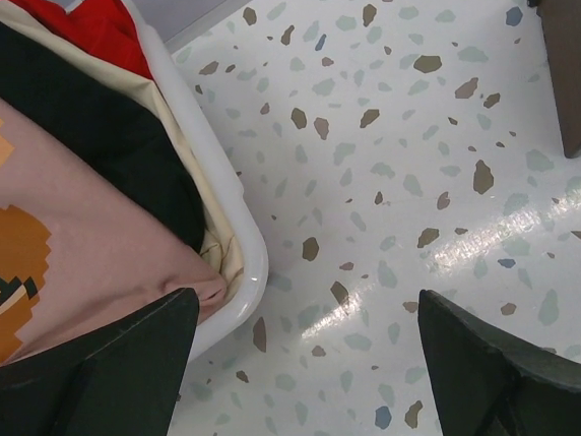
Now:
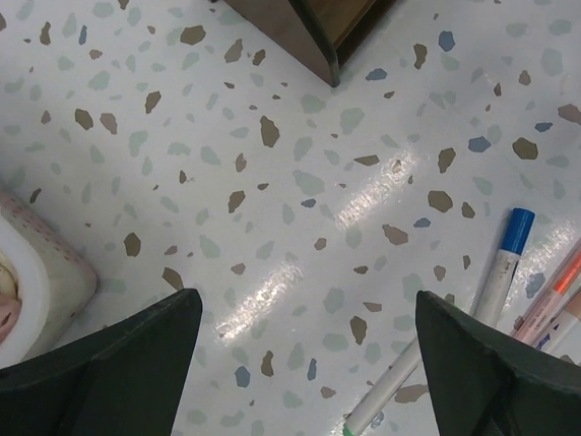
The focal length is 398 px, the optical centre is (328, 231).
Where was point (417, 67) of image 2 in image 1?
out of view
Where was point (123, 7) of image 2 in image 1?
[366, 24]
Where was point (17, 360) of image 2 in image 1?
[219, 338]
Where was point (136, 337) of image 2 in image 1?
on the gripper
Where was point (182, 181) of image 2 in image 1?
[377, 202]
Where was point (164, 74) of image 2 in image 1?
[388, 95]
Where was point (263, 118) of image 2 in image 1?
[480, 162]
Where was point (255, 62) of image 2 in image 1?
[486, 104]
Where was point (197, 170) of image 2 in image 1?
[396, 195]
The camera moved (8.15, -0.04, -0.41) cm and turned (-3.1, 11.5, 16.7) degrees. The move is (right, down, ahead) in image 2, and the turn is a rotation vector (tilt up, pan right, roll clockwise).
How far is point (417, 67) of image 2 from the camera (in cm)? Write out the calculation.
In image 1: out of view, so can't triangulate
Estimated depth ≈ 29.4 cm
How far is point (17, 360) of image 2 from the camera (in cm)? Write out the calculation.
In image 1: (219, 338)
Lens distortion: small
Without the rotation = (219, 338) rotated by (3.1, -11.5, -16.7) degrees = (166, 362)
Disparity in x = 166 − 17 = 149 px
Pixels from centre = 166 − 328 = -162 px
Depth = (focal length × move right − pixels from centre × move ahead) / disparity = (398 × 8.15 − (-162) × (-0.41)) / 149 = (3243.7 − 66.42) / 149 = 3177.28 / 149 = 21.3 cm
